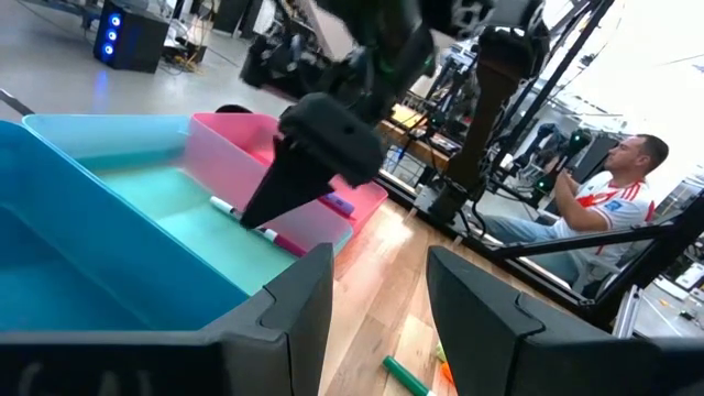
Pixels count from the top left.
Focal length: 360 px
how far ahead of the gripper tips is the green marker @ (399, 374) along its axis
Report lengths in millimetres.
Looks like 154 millimetres.
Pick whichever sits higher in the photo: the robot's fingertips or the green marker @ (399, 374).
In the photo, the robot's fingertips appear higher than the green marker @ (399, 374).
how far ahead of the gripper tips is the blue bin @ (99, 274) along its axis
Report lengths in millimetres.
Looks like 128 millimetres.
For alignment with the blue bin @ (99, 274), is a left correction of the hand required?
yes
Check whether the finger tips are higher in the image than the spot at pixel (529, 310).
Yes.
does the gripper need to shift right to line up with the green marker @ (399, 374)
yes
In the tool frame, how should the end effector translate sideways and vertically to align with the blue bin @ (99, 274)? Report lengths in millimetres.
Move the gripper 198 millimetres left and 84 millimetres down.
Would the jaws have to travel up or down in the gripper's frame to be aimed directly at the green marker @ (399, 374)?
You'd move down.
